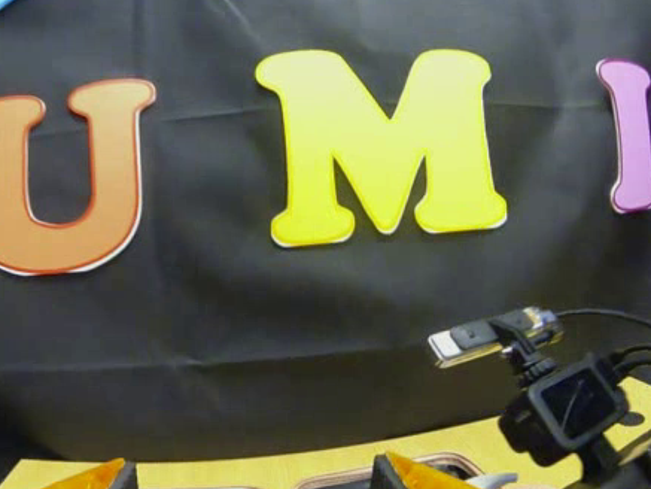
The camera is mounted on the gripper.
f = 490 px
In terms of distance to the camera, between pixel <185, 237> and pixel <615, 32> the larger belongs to pixel <615, 32>.
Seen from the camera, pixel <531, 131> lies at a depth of 639 mm.
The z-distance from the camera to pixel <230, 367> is 555 mm.
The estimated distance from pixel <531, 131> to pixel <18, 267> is 739 mm.
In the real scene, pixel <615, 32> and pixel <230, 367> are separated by 914 mm, point to point.
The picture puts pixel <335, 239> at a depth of 577 mm.
